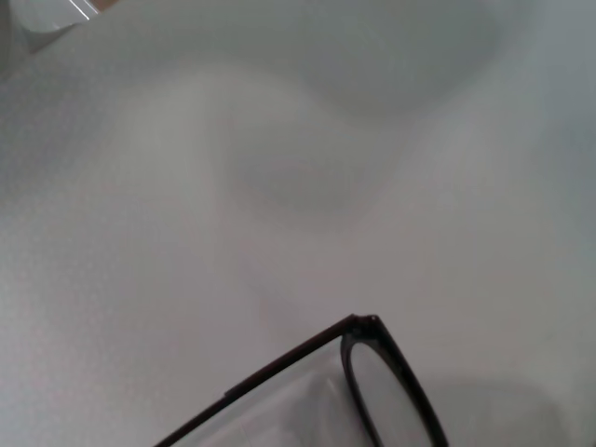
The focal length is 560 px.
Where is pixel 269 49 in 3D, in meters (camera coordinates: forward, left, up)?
(0.238, 0.015, 0.074)

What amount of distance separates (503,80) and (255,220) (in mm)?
126

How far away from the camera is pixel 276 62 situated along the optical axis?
0.780ft

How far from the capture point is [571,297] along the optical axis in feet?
0.77

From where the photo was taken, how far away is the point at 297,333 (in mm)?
213

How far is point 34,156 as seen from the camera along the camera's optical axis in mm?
206

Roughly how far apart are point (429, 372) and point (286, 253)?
7.1cm

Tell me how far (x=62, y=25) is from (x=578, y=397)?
0.25 m

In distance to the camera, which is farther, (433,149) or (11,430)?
(433,149)

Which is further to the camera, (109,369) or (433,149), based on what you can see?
(433,149)

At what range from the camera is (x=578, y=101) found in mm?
252

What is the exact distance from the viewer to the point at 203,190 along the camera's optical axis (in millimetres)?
219

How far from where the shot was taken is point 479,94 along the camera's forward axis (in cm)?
24.8

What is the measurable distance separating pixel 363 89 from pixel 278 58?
39 millimetres

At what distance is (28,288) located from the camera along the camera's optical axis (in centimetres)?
19.5

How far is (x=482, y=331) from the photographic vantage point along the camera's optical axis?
222 millimetres

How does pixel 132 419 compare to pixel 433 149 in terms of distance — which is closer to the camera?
pixel 132 419

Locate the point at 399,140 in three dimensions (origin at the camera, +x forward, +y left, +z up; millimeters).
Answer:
(241, -41, 36)

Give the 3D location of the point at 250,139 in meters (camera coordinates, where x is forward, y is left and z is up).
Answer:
(0.228, 0.022, 0.035)

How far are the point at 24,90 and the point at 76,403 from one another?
0.11 metres

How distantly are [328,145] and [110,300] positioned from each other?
10.5 centimetres
